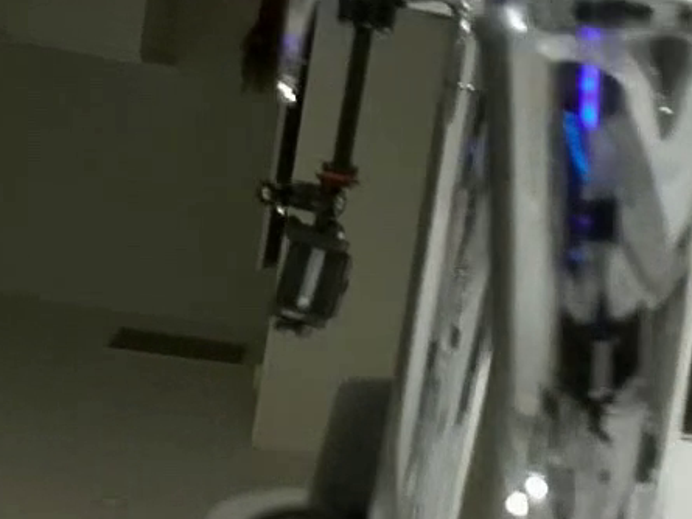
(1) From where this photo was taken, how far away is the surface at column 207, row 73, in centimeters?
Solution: 679 centimetres.
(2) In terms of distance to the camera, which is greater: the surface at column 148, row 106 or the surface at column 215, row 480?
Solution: The surface at column 148, row 106.
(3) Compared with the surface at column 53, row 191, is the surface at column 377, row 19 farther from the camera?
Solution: No.
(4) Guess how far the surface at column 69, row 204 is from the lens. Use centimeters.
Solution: 693 centimetres.
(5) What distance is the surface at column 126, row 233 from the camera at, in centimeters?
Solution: 696 centimetres.
